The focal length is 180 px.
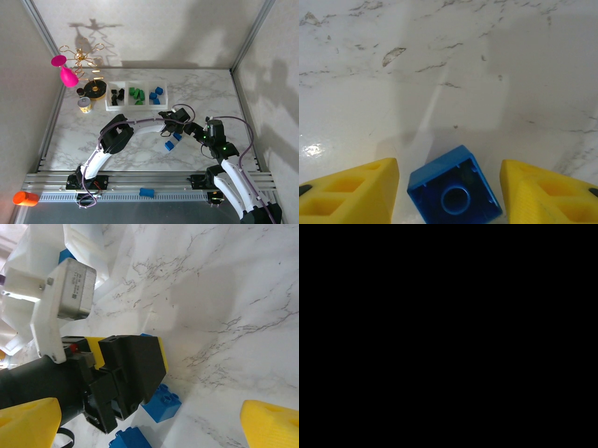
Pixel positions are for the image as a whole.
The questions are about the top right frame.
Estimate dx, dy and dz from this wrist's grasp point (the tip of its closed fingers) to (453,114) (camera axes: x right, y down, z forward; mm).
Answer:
(2, -28, 5)

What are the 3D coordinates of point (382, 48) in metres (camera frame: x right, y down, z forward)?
(-0.034, -0.033, 0.094)

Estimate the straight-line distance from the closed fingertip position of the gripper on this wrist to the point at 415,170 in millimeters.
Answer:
19

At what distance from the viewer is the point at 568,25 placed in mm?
107

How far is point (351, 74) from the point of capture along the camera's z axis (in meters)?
0.093

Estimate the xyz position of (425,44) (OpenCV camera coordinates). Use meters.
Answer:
(-0.012, -0.035, 0.097)

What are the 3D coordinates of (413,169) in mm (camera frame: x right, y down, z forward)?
(-18, 32, 99)

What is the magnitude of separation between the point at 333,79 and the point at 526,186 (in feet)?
0.329

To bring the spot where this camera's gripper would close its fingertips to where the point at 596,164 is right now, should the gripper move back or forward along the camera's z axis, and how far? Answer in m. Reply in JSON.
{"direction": "forward", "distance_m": 0.017}

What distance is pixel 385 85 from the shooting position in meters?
0.095

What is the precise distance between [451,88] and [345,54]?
0.057 metres

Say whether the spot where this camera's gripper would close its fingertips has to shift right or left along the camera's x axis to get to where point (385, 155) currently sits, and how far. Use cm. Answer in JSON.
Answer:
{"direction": "left", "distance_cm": 3.4}

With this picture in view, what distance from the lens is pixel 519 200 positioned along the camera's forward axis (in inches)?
2.79

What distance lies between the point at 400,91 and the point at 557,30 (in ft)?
0.320

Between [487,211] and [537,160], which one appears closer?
[487,211]

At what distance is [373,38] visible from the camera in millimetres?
94

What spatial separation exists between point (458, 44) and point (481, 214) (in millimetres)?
85

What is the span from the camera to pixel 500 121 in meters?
0.104

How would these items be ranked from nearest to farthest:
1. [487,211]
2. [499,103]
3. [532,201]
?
[532,201], [487,211], [499,103]

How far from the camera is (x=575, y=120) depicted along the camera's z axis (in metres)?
0.110

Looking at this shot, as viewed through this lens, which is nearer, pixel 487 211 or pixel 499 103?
pixel 487 211

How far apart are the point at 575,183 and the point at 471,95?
60mm

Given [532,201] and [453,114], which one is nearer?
[532,201]

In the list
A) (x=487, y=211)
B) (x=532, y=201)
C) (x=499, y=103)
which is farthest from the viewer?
(x=499, y=103)

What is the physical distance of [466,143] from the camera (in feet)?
0.334

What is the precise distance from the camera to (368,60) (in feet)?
0.308

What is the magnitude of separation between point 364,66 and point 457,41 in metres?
0.051
